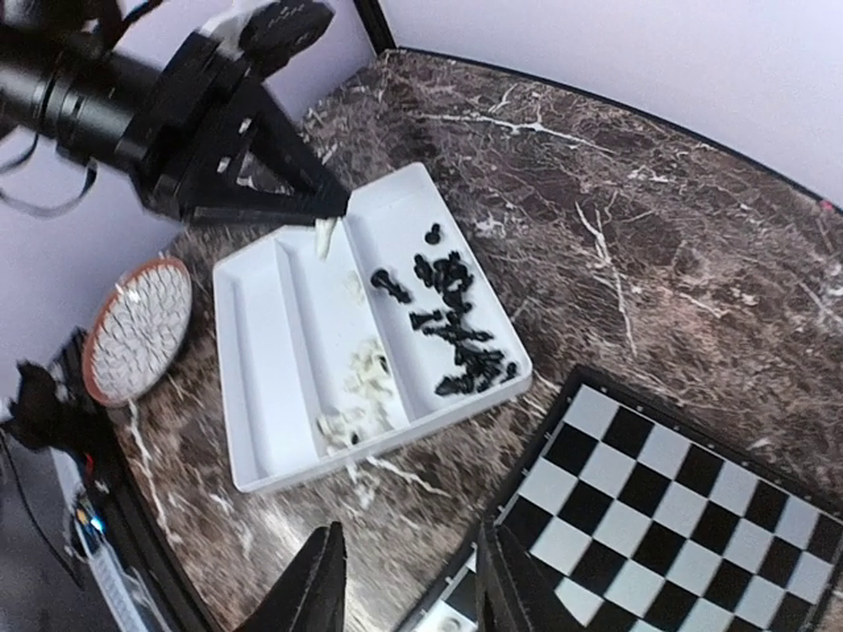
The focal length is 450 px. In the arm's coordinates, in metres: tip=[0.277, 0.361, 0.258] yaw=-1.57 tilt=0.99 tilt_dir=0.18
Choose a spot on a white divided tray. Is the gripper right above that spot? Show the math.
White divided tray: pixel (294, 323)
Spot straight below the gripper: (500, 549)
Offset right in the picture ≈ -0.182 m
Offset up in the picture ≈ 0.210 m
Picture right, in the arm's axes = (cos(yaw), sin(yaw)) = (cos(-1.57), sin(-1.57)) = (0.001, -1.000)
Picture up, in the arm's axes = (-sin(yaw), cos(yaw)) = (1.000, 0.001)
Move = offset right × picture right + offset up × picture up = -0.182 × (0.001, -1.000) + 0.210 × (1.000, 0.001) = (0.210, 0.182) m
Target = tip + move = (0.277, 0.361) + (0.210, 0.182) = (0.487, 0.543) m
Length of the move = √(0.210² + 0.182²) = 0.278 m
Lined up (within 0.02 m)? 0.278 ≥ 0.02, so no
